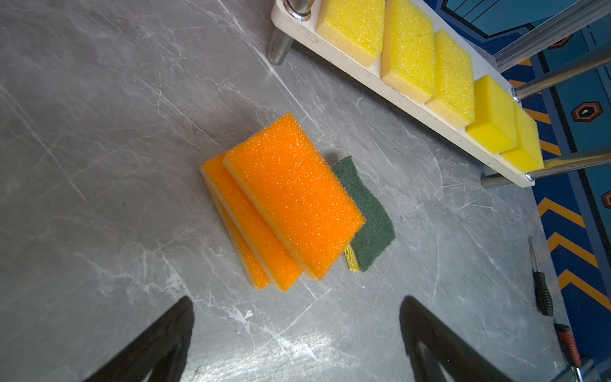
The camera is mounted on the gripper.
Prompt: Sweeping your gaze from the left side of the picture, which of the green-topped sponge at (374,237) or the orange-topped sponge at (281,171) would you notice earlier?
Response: the orange-topped sponge

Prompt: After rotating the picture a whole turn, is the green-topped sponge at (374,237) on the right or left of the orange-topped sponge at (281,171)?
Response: right

